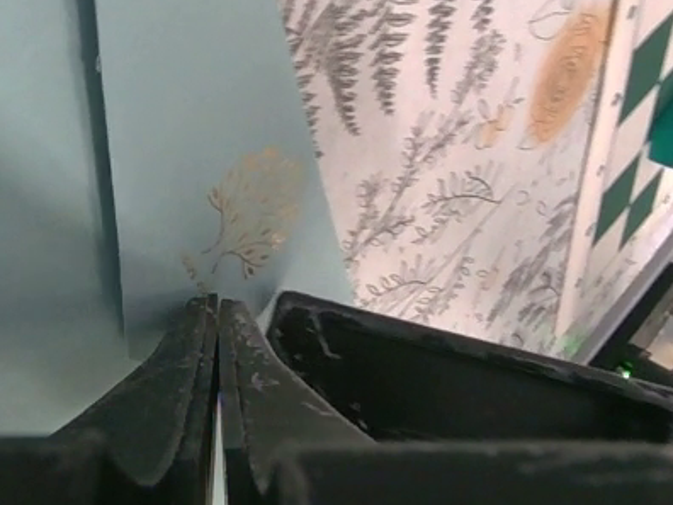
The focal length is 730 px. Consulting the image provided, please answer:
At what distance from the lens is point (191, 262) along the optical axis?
0.143 meters

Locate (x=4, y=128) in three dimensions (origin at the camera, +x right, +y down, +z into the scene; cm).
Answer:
(-4.8, -1.8, 10.0)

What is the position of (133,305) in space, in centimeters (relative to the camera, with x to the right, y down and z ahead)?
(-3.9, 1.0, 13.7)

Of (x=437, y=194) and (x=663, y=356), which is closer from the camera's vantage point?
(x=437, y=194)

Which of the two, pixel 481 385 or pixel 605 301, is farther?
pixel 605 301

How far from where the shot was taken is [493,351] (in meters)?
0.153

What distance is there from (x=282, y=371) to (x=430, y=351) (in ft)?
0.201

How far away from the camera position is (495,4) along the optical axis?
0.194 m

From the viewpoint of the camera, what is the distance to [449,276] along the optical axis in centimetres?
25.4

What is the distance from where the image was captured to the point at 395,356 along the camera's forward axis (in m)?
0.157

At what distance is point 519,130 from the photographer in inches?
9.57

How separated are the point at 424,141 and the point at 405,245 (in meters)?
0.034

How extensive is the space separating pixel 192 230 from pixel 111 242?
18 mm

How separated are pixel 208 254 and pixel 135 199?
2.5 centimetres

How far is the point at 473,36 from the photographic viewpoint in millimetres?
193

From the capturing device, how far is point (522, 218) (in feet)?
0.931

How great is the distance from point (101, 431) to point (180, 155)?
0.207 ft

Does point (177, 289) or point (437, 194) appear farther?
point (437, 194)

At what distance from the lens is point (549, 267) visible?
1.107 ft

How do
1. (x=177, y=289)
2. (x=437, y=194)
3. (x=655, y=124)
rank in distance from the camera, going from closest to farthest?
1. (x=177, y=289)
2. (x=437, y=194)
3. (x=655, y=124)

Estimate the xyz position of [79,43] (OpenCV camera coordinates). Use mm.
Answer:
(-38, -31, 103)

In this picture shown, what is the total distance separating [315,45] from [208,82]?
0.029m

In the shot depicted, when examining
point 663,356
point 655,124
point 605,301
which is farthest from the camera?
point 663,356
